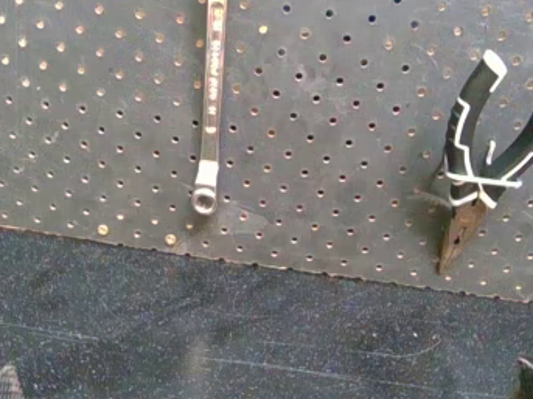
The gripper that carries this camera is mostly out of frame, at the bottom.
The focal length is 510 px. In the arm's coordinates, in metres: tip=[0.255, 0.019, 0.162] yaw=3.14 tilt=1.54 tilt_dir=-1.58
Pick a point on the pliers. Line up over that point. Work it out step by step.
Pliers: pixel (526, 143)
Spot straight below the gripper: below the picture
Error right in the picture: about 0.143 m
Error up in the picture: about 0.206 m
Picture right, in the arm's axes = (cos(yaw), sin(yaw)) = (cos(3.14), sin(3.14)) = (-1.000, 0.002)
Picture up, in the arm's axes = (-sin(yaw), cos(yaw)) = (-0.002, -1.000)
Move = error right * picture right + error up * picture up = 0.143 * (-1.000, 0.002) + 0.206 * (-0.002, -1.000) = (-0.143, -0.206) m
Goal = tip + move = (0.255, 0.019) + (-0.143, -0.206) = (0.112, -0.187) m
Length of the move = sqrt((-0.143)^2 + (-0.206)^2) = 0.251 m
Lined up already (within 0.02 m)? 0.251 >= 0.02, so no
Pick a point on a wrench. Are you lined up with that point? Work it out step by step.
Wrench: pixel (213, 67)
Spot straight below the gripper: below the picture
Error right in the picture: about -0.040 m
Error up in the picture: about 0.248 m
Picture right, in the arm's axes = (cos(yaw), sin(yaw)) = (cos(3.14), sin(3.14)) = (-1.000, 0.002)
Picture up, in the arm's axes = (-sin(yaw), cos(yaw)) = (-0.002, -1.000)
Move = error right * picture right + error up * picture up = -0.040 * (-1.000, 0.002) + 0.248 * (-0.002, -1.000) = (0.040, -0.248) m
Goal = tip + move = (0.255, 0.019) + (0.040, -0.248) = (0.295, -0.229) m
Length of the move = sqrt(0.040^2 + (-0.248)^2) = 0.251 m
Lined up (within 0.02 m)? 0.251 >= 0.02, so no
